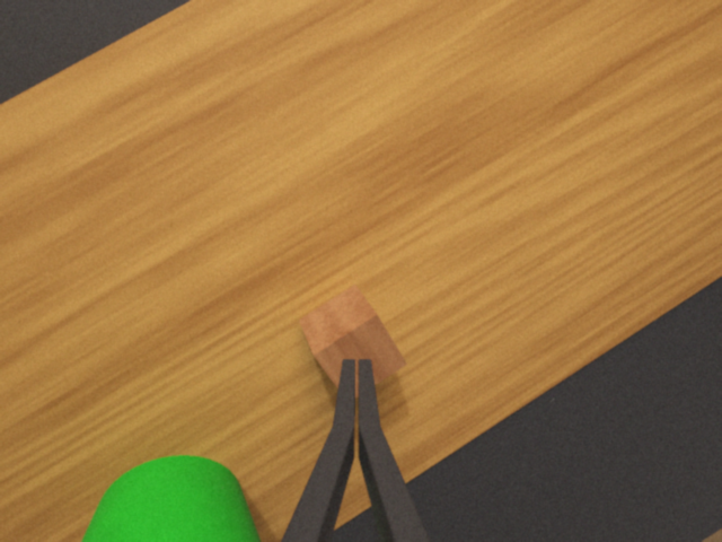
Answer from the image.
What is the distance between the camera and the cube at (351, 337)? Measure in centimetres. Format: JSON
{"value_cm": 18.6}
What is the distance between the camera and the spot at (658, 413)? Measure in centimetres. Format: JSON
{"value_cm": 32.3}
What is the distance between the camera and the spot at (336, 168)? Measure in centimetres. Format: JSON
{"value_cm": 18.9}
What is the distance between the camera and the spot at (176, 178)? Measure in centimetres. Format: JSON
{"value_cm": 17.2}
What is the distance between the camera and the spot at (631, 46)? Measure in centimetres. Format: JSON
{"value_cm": 20.9}
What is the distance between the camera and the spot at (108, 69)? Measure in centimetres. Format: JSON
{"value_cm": 15.3}
